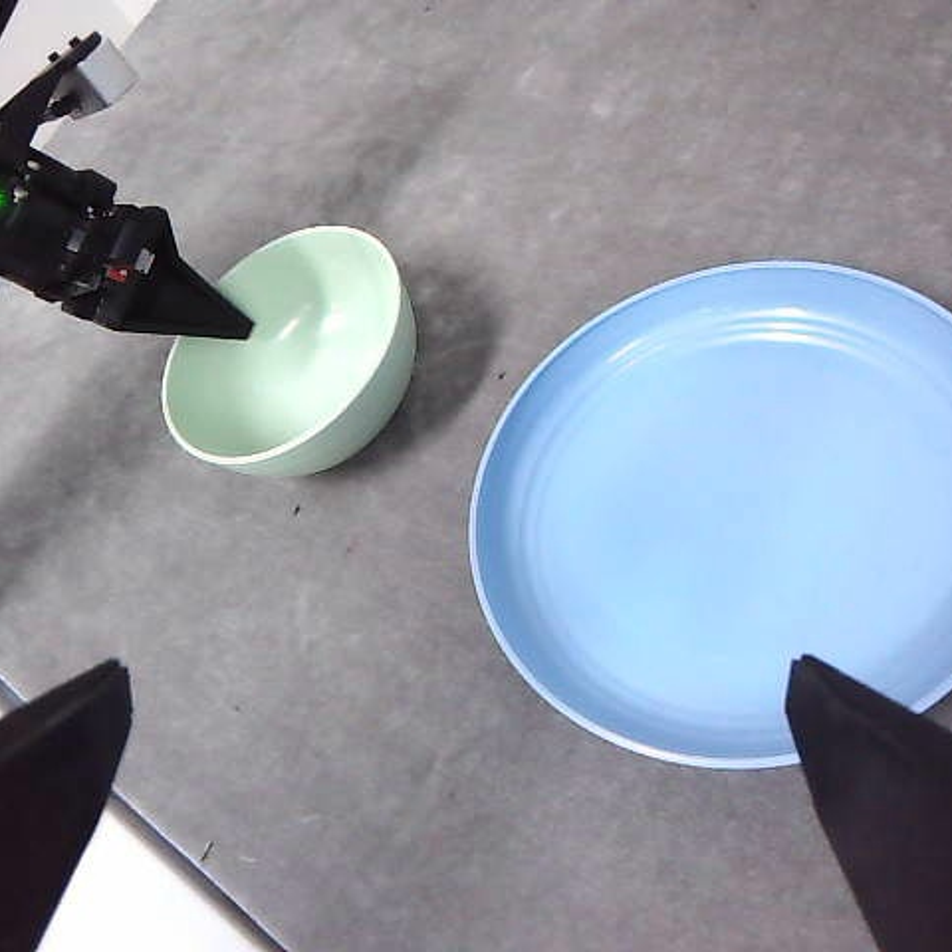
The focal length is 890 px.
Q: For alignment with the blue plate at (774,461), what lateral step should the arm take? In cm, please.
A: 12.1 cm right
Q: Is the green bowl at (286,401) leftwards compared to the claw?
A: Yes
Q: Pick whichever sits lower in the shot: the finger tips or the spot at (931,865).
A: The spot at (931,865)
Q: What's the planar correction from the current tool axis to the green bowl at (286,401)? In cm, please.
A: 9.0 cm left, then 6.2 cm down
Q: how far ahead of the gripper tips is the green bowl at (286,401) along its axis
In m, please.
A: 0.346 m
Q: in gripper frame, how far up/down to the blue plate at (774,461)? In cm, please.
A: 4.8 cm down
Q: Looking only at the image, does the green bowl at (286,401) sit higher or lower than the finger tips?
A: Higher
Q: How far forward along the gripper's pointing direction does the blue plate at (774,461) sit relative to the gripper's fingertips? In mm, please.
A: 218 mm
